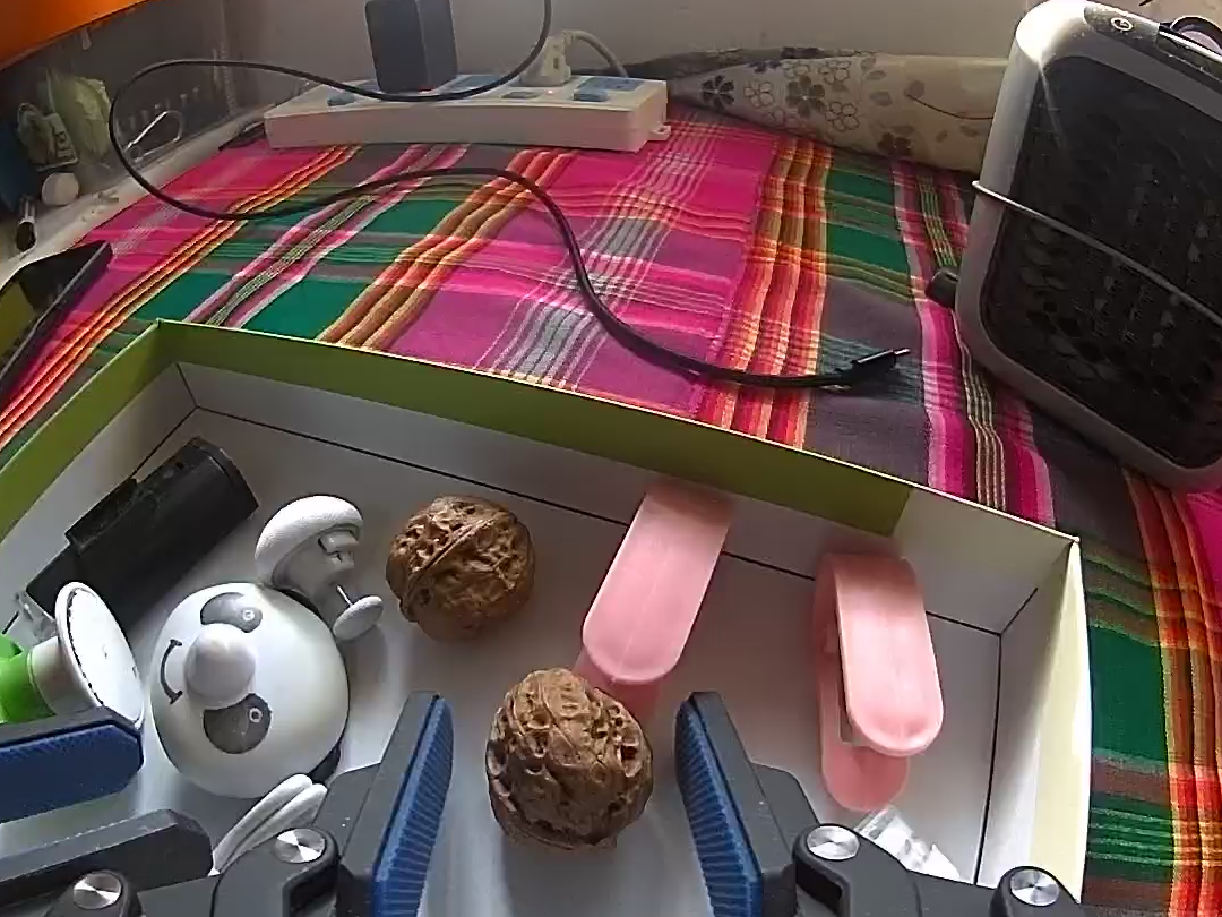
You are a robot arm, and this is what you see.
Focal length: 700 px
Q: Turned a quarter turn clockwise, would the pink clips sit above the white panda toy in the picture?
A: No.
Q: Told to pick the object farther right in the photo, which should the robot choose: the pink clips or the white panda toy?
A: The pink clips.
